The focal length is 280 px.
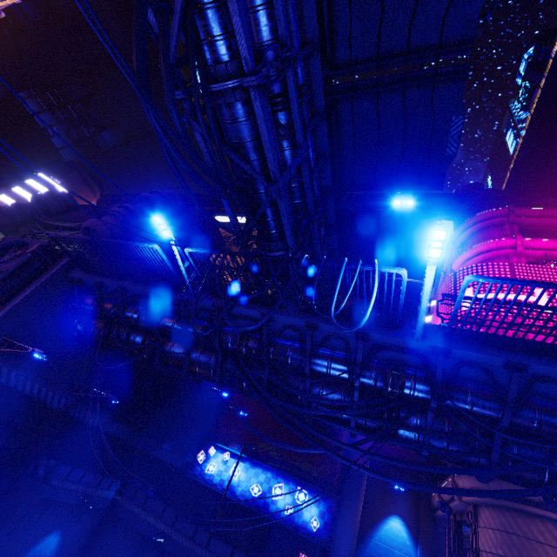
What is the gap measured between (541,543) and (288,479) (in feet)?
49.6

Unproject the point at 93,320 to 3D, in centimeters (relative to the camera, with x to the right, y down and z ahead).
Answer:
(-917, 209, 1381)

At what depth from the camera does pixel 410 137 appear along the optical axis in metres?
10.1

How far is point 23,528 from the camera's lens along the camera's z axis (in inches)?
529

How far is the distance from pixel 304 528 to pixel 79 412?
17219mm

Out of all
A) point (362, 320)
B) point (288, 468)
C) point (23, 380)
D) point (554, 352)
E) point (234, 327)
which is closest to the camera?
point (362, 320)

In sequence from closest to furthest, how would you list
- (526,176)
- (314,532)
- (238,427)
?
(314,532), (238,427), (526,176)

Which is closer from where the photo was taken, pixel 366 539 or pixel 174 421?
pixel 174 421

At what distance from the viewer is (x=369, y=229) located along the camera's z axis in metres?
13.5

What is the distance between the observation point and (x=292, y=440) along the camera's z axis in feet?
80.8

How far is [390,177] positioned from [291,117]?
492 centimetres

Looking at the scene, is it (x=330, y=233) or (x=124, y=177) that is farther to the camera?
(x=124, y=177)

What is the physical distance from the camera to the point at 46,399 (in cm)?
1380

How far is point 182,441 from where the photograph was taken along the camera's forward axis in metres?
22.8

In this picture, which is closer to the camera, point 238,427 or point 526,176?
point 238,427

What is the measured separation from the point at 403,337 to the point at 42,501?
1923 cm

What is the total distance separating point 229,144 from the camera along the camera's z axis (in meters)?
7.52

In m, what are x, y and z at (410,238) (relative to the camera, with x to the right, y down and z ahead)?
(6.18, -1.90, 13.06)

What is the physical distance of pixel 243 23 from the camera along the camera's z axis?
17.5 feet

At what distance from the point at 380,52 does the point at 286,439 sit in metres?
26.9

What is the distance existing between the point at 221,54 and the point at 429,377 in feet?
29.7

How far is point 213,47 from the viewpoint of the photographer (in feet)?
19.2

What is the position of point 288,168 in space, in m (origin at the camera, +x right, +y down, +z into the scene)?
(0.29, -3.21, 8.12)
